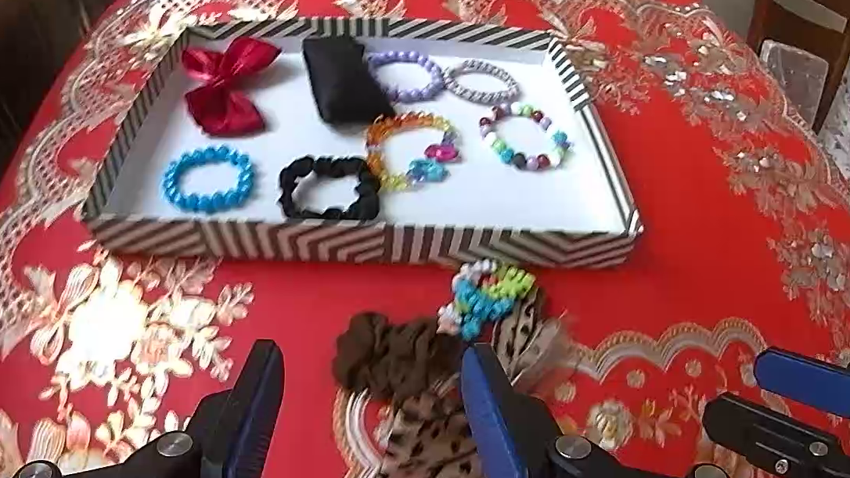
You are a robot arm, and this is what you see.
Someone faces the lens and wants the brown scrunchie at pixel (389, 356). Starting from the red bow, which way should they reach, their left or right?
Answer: left
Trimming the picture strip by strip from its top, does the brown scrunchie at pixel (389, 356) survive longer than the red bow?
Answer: yes
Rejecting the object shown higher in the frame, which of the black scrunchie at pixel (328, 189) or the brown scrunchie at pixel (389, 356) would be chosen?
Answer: the brown scrunchie
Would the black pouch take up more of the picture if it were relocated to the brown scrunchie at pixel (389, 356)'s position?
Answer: yes
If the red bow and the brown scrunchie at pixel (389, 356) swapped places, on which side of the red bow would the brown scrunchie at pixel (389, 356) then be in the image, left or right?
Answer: left
